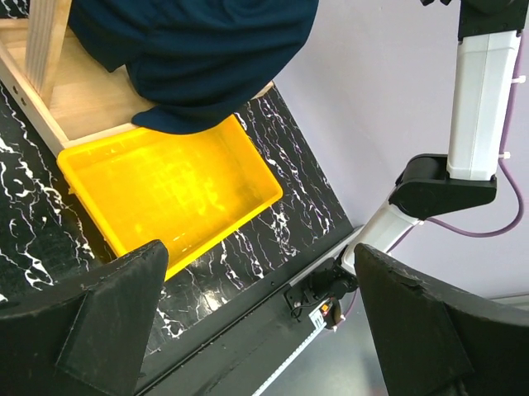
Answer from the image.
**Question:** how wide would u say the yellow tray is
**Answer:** About 24.5 centimeters.

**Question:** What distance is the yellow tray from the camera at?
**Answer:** About 60.0 centimeters.

